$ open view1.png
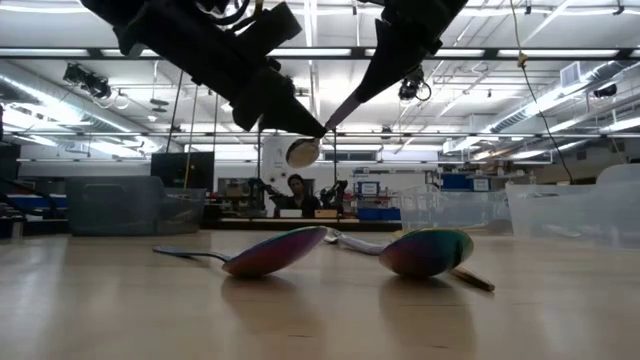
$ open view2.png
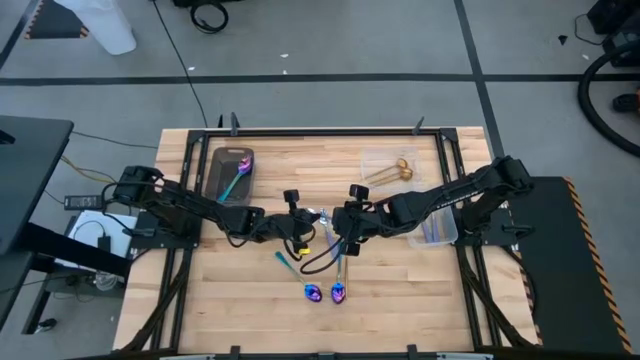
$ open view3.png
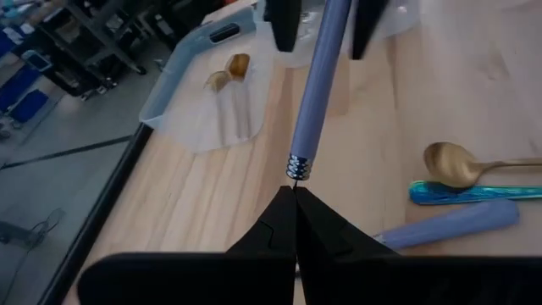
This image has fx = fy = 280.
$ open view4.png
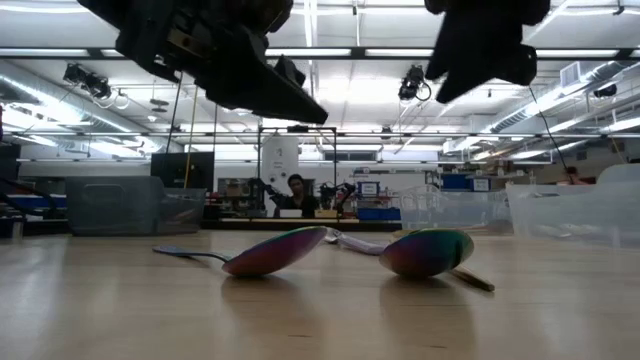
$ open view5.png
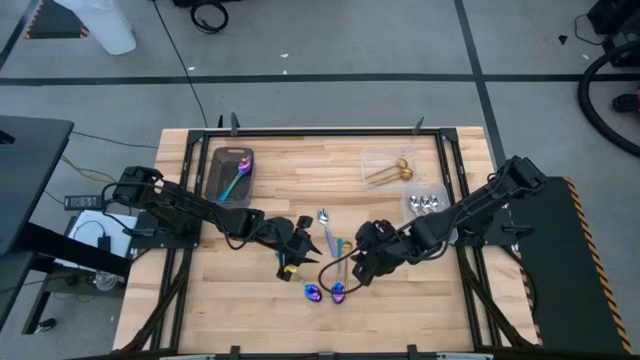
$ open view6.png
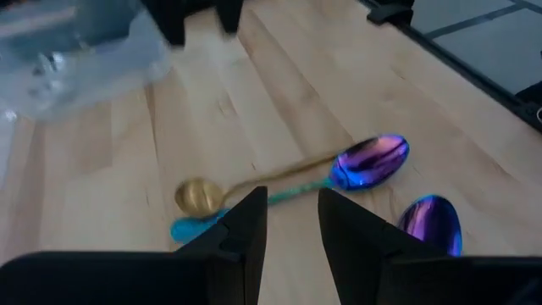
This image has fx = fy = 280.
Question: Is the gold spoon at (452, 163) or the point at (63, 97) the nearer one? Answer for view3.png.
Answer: The gold spoon at (452, 163).

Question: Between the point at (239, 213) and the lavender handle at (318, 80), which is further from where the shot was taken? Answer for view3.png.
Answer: The point at (239, 213).

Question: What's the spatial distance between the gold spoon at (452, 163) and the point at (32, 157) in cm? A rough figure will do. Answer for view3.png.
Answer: 444 cm.

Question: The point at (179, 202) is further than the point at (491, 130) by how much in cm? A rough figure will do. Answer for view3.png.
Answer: 12 cm.

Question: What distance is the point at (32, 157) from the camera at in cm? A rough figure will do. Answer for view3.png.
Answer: 337 cm.

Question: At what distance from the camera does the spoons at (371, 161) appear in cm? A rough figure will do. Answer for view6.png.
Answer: 21 cm.

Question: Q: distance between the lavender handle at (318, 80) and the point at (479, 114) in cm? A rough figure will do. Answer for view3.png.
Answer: 21 cm.

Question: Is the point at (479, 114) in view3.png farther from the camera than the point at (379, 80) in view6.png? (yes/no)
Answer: No.

